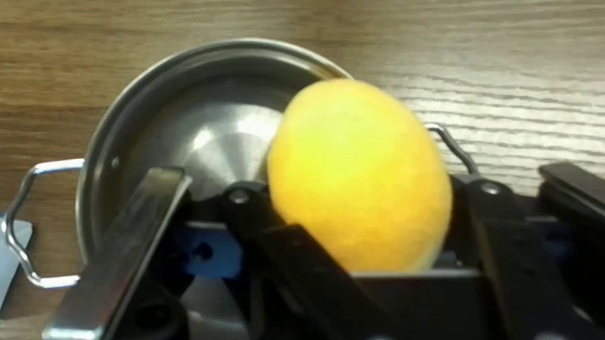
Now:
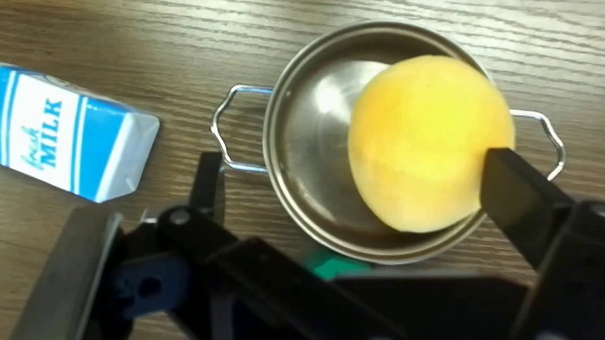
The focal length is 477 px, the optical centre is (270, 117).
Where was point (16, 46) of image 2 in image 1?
out of view
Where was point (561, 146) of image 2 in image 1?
hidden
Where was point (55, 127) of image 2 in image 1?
out of view
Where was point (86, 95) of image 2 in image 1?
out of view
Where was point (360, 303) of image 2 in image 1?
on the gripper
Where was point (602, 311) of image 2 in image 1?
on the gripper
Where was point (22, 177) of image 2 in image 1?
out of view
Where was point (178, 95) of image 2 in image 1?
[60, 194]
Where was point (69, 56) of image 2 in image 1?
out of view
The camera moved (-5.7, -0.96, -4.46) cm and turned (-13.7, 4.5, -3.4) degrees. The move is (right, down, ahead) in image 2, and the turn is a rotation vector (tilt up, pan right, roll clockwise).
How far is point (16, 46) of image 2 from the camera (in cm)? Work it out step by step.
Match in image 1: out of view, so can't triangulate
Depth ≈ 24.4 cm
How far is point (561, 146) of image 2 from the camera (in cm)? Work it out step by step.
Match in image 1: hidden, so can't triangulate
Depth ≈ 21.9 cm
